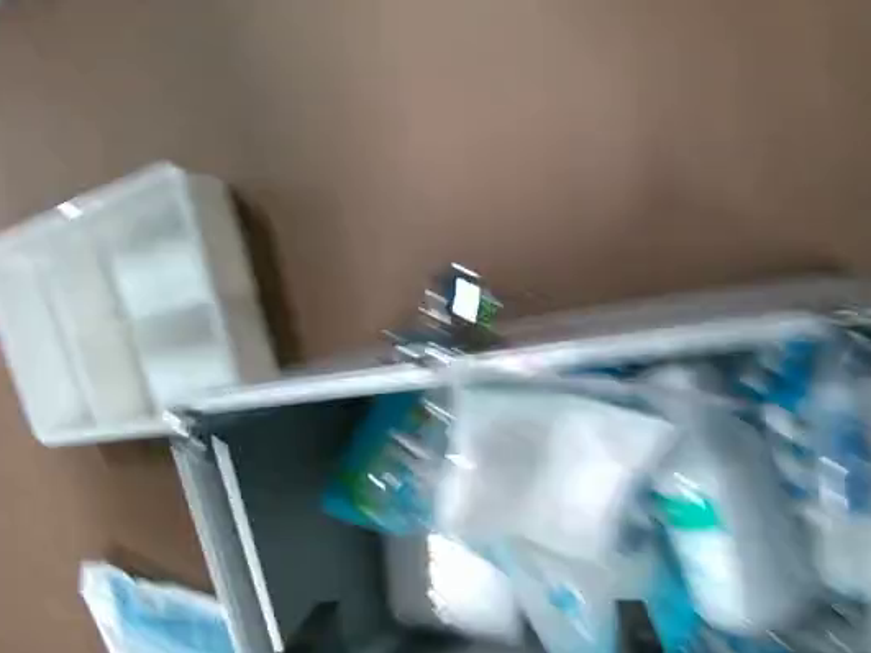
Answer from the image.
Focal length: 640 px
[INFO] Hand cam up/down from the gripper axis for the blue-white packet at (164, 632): Down
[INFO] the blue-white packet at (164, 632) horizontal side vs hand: Left
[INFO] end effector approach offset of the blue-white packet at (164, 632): 12 in
